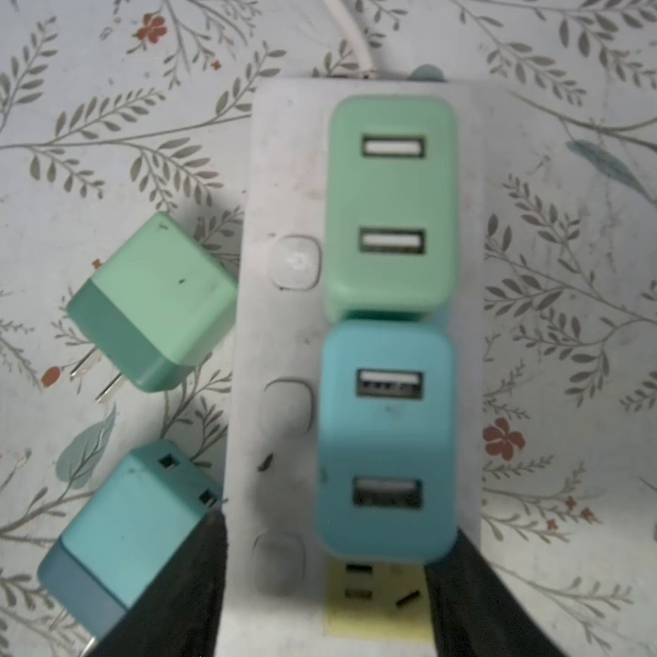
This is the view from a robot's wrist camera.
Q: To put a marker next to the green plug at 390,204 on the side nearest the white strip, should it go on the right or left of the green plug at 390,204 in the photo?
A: left
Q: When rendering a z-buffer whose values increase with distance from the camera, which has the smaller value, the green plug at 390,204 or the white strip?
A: the green plug
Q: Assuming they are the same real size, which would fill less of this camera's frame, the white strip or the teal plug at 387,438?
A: the white strip
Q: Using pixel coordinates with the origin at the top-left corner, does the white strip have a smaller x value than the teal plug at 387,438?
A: yes
